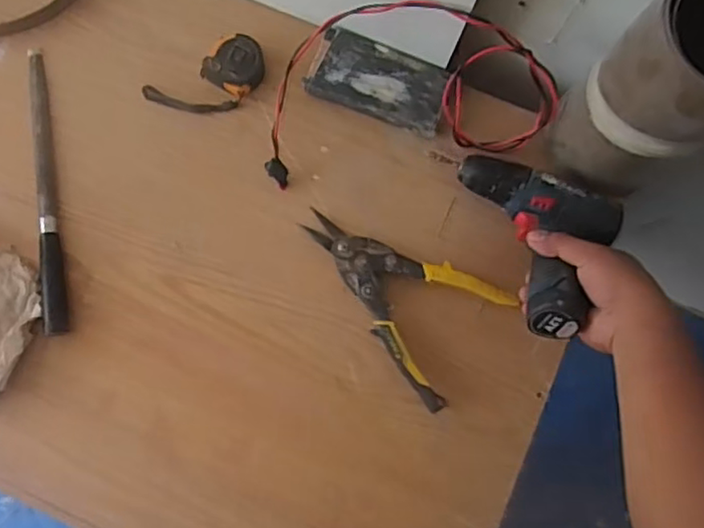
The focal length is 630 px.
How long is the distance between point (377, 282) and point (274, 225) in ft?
0.420

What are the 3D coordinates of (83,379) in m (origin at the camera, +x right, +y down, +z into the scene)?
(-0.283, 0.121, 0.644)

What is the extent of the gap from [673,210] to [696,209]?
3.5cm

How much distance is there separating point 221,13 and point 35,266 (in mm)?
352

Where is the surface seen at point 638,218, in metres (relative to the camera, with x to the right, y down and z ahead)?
(0.503, -0.080, 1.146)

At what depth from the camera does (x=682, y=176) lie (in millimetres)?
1039

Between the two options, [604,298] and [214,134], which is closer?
[604,298]

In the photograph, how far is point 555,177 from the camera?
650 mm

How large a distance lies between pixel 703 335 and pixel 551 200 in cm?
81.2

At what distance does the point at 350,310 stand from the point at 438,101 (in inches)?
9.64

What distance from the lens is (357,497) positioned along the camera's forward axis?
0.637 meters

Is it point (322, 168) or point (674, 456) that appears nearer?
point (674, 456)

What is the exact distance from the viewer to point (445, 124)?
2.259 feet

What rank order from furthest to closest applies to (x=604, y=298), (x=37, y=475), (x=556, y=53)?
(x=556, y=53) > (x=37, y=475) > (x=604, y=298)

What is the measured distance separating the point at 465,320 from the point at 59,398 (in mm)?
434

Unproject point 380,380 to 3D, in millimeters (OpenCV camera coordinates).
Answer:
(28, 121, 654)

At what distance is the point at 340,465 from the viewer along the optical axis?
2.111 feet

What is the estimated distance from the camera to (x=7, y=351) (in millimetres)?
622

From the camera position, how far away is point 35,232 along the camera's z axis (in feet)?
2.158

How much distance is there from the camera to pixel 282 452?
0.653 meters

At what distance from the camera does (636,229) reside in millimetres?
1170

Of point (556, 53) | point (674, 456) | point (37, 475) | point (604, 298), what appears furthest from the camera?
point (556, 53)

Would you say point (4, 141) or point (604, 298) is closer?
point (604, 298)
